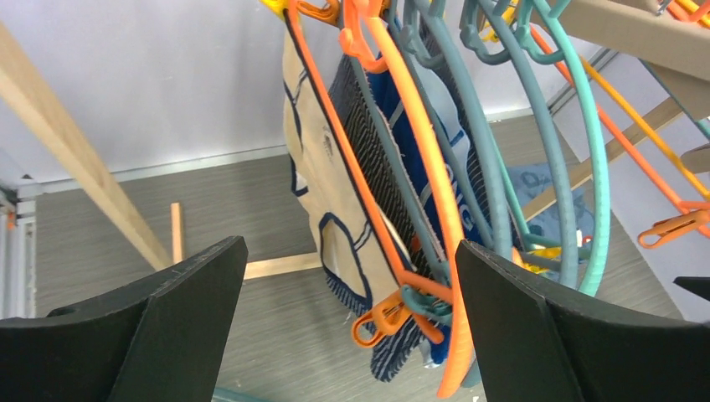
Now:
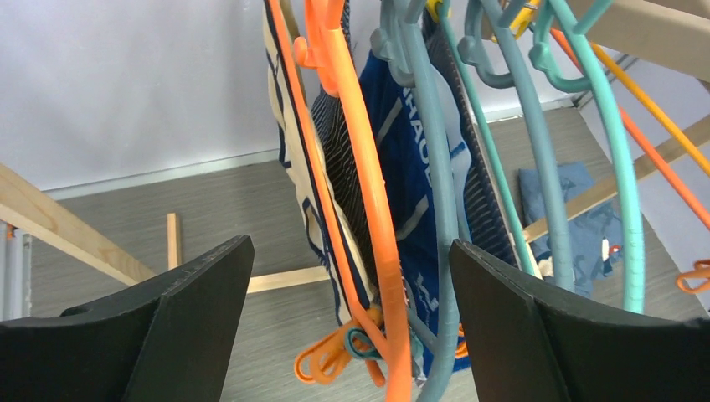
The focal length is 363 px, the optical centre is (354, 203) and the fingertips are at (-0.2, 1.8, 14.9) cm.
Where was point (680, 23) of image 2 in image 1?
[628, 14]
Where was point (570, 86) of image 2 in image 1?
[549, 59]
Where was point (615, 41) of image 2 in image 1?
[582, 30]
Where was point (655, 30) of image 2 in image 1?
[610, 20]
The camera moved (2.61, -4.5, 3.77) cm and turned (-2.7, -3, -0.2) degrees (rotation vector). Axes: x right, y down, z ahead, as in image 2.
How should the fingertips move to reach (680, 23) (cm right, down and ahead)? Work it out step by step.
Same point in image 1: (628, 14)
Lens distortion: small
Without the rotation = (628, 14) rotated by (2.7, 3, 0.2) degrees = (668, -16)
Disparity in y = -16 - 23 = -39 px
Pixels from centre = -16 - 203 = -219 px
Depth = (focal length × move down - pixels from centre × move ahead) / disparity = (363 × (-4.5) - (-219) × 3.77) / (-39) = (-1633.5 - (-825.63)) / (-39) = -807.87 / (-39) = 20.7 cm
Right of the camera ≈ 18.8 cm
Down from the camera ≈ -10.3 cm
From the fingertips = (right, down, depth) - fingertips = (18.8, -10.3, 20.7) - (-0.2, 1.8, 14.9) = (19.0, -12.1, 5.8) cm
If I closed now, would that point be between the fingertips? no
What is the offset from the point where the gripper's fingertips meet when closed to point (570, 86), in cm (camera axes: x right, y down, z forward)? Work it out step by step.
Same point in image 1: (549, 59)
Lens distortion: small
Without the rotation = (549, 59) rotated by (2.7, 3, 0.2) degrees = (579, 35)
Disparity in y = 35 - 86 = -51 px
Pixels from centre = 35 - 203 = -168 px
Depth = (focal length × move down - pixels from centre × move ahead) / disparity = (363 × (-4.5) - (-168) × 3.77) / (-51) = (-1633.5 - (-633.36)) / (-51) = -1000.14 / (-51) = 19.6 cm
Right of the camera = (x - centre x) × depth / focal length = (570 - 354) × 19.6 / 363 = 11.7 cm
Down from the camera = (y - centre y) × depth / focal length = (86 - 203) × 19.6 / 363 = -6.3 cm
From the fingertips = (right, down, depth) - fingertips = (11.7, -6.3, 19.6) - (-0.2, 1.8, 14.9) = (11.9, -8.1, 4.7) cm
If I closed now, would that point be between the fingertips? no
